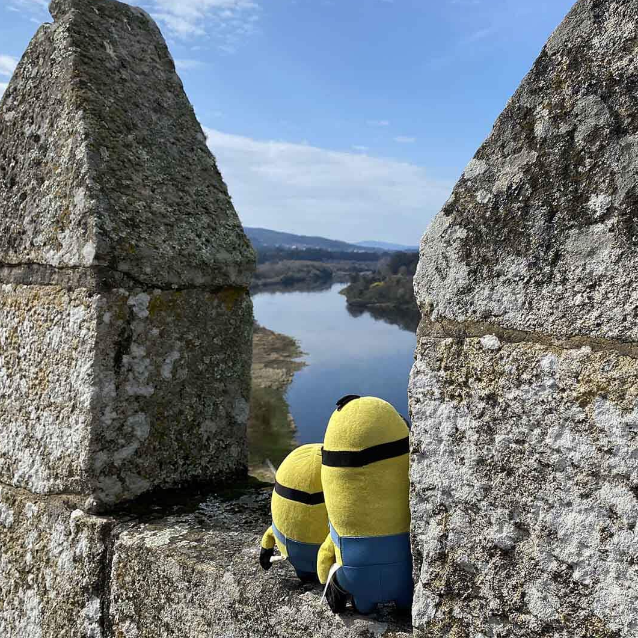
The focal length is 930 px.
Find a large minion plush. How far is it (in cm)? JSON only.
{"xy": [367, 506], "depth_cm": 112.9}
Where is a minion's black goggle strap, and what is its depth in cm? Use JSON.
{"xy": [365, 454], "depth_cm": 113.0}
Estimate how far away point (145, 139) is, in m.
1.211
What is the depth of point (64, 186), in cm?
119.3
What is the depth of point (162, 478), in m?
1.199
